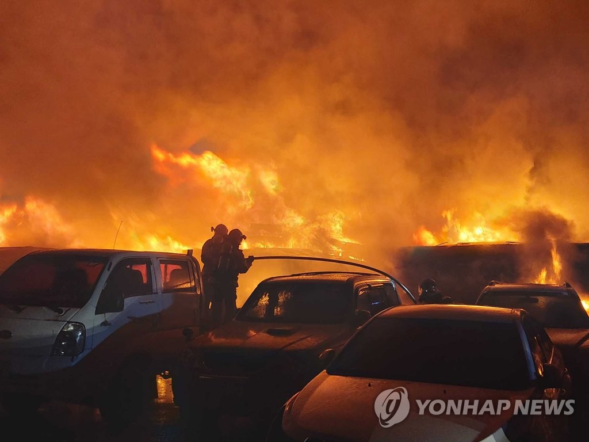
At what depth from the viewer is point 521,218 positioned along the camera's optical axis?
32.1 metres

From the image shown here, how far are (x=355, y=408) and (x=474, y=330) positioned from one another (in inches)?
54.7

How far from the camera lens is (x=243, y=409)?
525 centimetres

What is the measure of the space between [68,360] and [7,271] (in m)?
1.73

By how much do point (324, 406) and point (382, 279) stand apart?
4621 millimetres

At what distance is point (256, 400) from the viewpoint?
526 centimetres

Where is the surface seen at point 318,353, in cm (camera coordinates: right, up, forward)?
(26, -138, 560)

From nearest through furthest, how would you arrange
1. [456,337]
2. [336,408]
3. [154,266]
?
[336,408] → [456,337] → [154,266]

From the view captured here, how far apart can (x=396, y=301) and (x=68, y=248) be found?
4.76 m

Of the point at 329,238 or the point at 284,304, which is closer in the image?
the point at 284,304

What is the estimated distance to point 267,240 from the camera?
109 feet

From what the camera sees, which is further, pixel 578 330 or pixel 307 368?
pixel 578 330

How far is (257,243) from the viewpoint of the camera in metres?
32.9

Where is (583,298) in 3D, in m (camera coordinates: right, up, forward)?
(10.89, -2.94, 20.14)

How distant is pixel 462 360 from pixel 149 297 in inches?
151

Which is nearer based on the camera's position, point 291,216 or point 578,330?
point 578,330

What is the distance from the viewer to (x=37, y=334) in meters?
5.32

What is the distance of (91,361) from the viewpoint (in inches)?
212

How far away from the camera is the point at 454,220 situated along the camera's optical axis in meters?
36.8

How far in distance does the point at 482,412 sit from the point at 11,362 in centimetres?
446

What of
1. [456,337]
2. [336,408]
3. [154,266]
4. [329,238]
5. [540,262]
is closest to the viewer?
[336,408]

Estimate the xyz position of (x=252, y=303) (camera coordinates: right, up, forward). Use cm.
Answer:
(-56, -110, 710)

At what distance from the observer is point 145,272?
671 cm
